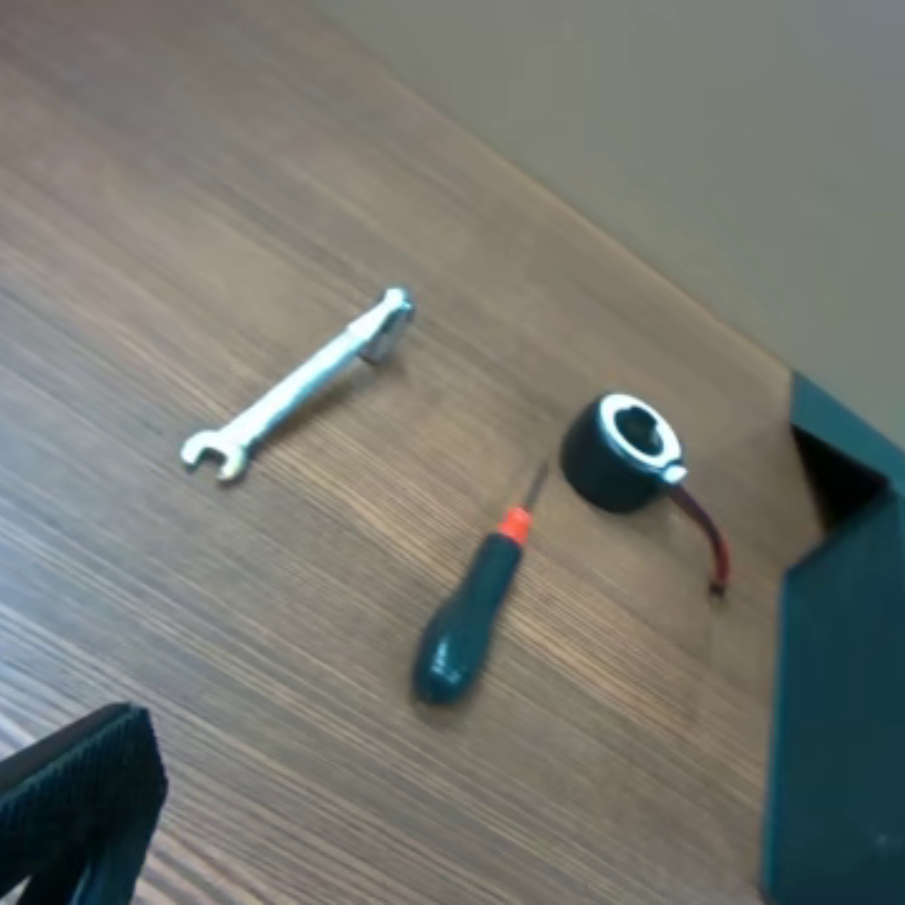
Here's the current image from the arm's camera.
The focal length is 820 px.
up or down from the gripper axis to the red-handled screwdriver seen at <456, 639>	down
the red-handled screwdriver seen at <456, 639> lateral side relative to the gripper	left
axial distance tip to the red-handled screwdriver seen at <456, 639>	5.8 in
